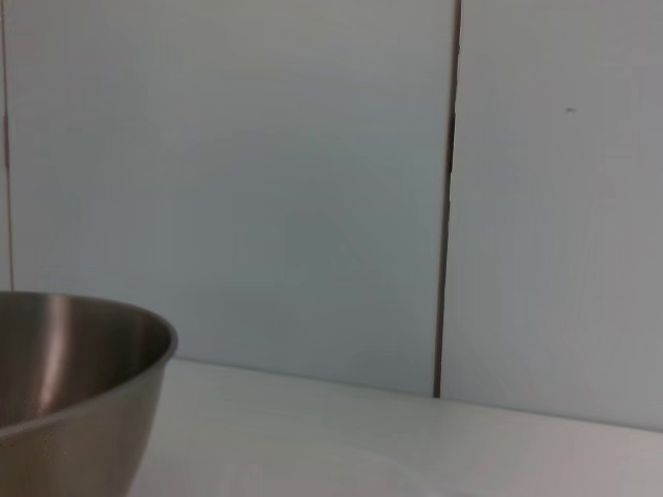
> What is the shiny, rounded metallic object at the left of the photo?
It is a metal bowl.
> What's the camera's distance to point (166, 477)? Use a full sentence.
The estimated depth of point (166, 477) from the camera is 0.343 m.
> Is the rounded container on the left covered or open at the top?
It is open at the top, with no lid on it.
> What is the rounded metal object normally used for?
Mixing or holding food
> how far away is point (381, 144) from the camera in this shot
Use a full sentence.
From the viewpoint of this photo, point (381, 144) is 0.454 m away.
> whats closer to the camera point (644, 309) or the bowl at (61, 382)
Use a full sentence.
In this photo, of point (644, 309) and the bowl at (61, 382), the one closer to the camera is the bowl at (61, 382).
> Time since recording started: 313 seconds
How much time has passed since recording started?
313 seconds have passed since recording started.
